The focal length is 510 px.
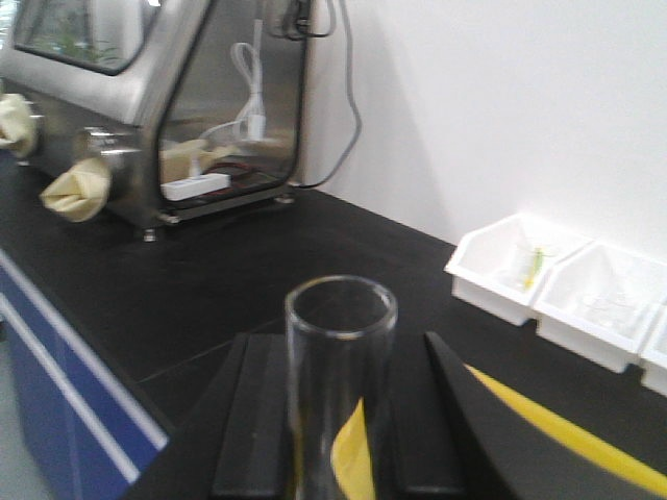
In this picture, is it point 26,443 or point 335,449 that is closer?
point 335,449

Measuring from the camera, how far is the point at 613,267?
933 mm

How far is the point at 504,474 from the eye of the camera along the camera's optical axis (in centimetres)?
6.6

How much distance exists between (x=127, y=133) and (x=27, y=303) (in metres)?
0.381

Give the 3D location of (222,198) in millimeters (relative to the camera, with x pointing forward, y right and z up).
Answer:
(1145, -248, 82)

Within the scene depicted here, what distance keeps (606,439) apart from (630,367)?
0.605ft

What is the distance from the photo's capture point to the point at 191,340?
751mm

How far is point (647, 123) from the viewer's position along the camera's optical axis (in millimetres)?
853

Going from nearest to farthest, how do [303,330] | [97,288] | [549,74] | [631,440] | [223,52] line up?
[303,330], [631,440], [97,288], [549,74], [223,52]

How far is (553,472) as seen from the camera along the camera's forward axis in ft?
0.221

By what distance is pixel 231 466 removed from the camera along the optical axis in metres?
0.076

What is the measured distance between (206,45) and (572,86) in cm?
70.2

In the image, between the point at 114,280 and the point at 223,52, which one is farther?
the point at 223,52

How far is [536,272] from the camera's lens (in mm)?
933

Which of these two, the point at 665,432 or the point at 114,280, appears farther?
the point at 114,280

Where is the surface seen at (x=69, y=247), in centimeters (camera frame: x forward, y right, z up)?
(98.7, -50.3, -2.3)

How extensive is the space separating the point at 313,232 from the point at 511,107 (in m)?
0.485

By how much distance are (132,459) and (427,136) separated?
2.778 feet

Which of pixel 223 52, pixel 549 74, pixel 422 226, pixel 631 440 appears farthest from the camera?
pixel 422 226

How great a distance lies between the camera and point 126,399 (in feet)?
2.289

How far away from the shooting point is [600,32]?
870 mm

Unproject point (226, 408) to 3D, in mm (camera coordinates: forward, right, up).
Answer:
(90, -19, -30)

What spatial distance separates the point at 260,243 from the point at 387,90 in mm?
469
